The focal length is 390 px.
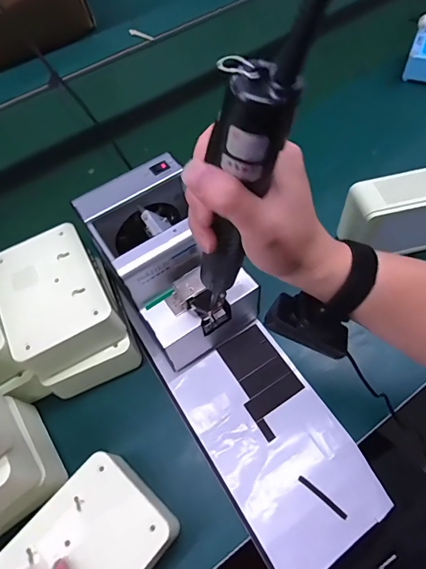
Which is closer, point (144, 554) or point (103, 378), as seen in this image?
point (144, 554)

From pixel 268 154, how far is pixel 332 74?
0.75 metres

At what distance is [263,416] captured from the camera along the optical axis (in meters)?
0.43

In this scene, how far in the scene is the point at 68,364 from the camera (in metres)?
0.42

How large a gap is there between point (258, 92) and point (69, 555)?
0.39 metres

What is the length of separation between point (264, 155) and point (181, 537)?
364 millimetres

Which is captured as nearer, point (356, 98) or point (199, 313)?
point (199, 313)

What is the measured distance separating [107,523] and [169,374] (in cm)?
16.2

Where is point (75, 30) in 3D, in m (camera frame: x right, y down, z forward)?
(-0.296, -0.547, 0.842)

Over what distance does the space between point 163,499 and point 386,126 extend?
0.77m

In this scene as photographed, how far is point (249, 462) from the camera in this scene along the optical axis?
1.353ft

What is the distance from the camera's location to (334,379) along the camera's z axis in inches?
17.49

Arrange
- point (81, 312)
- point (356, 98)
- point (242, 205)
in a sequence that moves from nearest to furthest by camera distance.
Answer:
point (242, 205) → point (81, 312) → point (356, 98)

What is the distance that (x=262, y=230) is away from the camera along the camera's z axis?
23.6cm

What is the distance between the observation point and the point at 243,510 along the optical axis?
389mm

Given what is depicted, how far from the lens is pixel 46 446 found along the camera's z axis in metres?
0.43

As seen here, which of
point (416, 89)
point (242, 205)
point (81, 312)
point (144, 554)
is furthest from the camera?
point (416, 89)

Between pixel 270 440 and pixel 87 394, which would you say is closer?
pixel 270 440

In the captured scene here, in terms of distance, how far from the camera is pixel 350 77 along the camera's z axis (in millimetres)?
800

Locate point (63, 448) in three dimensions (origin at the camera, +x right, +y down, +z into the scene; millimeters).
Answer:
(-165, 182, 438)

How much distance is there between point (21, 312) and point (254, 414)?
0.886 ft

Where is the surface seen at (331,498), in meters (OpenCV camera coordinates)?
(0.119, 0.215, 0.393)

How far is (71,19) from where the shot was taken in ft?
2.69
